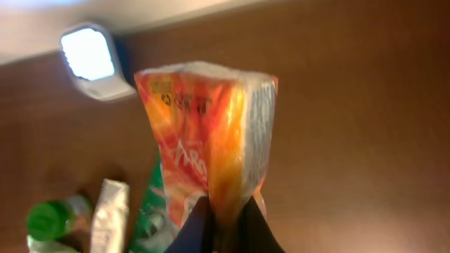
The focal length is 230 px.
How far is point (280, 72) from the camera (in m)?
0.432
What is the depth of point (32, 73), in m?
0.551
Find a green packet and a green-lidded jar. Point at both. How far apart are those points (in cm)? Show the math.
Green packet: pixel (155, 232), depth ≈ 41.9 cm
Green-lidded jar: pixel (58, 217), depth ≈ 38.7 cm
Difference in the image plane ≈ 16.2 cm
Depth difference = 41.9 − 38.7 = 3.2 cm
Total distance = √(difference in the image plane² + depth difference²) = √(16.2² + 3.2²) = 16.5 cm
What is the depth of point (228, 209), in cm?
7.9
